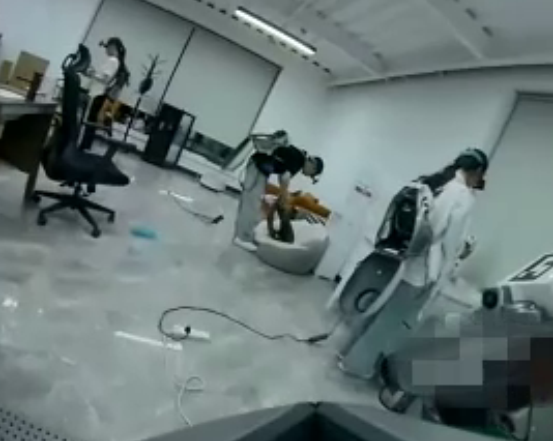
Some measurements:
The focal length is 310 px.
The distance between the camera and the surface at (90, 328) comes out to 4 ft.
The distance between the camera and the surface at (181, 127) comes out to 18 ft.
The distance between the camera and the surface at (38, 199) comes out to 7 ft.
